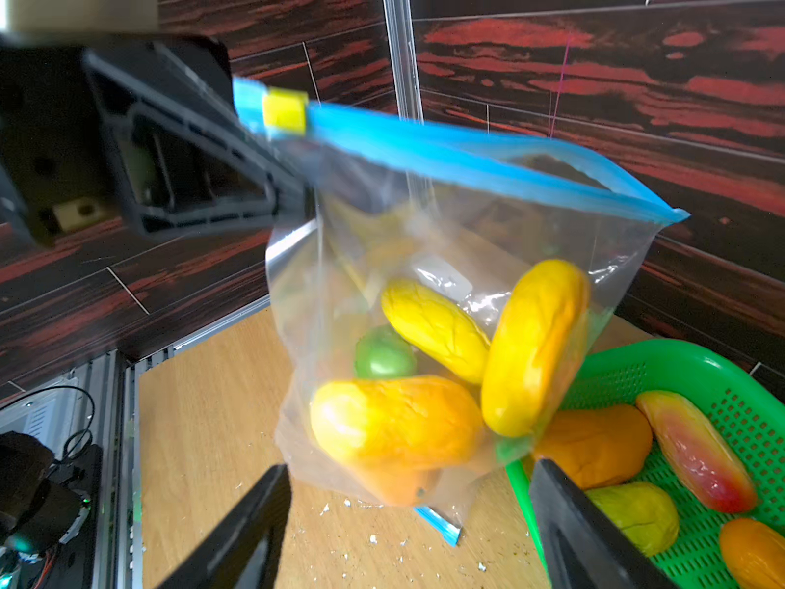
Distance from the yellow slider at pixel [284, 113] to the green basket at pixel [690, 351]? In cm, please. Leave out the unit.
44.2

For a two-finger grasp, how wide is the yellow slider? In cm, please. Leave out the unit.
1.5

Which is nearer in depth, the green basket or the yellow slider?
yellow slider

